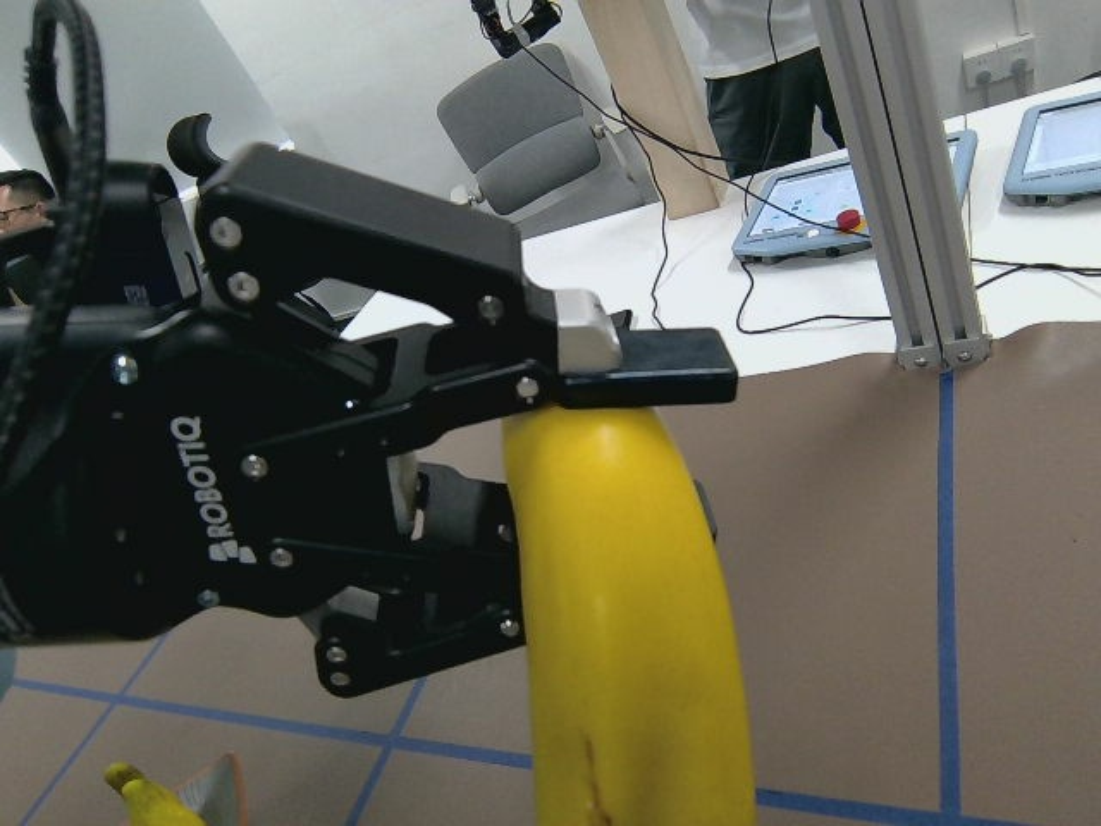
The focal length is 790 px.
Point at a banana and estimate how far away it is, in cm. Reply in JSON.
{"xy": [640, 730], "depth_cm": 13.0}
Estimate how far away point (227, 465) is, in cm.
17.0
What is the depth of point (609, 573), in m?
0.135
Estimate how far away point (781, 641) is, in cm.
53.7
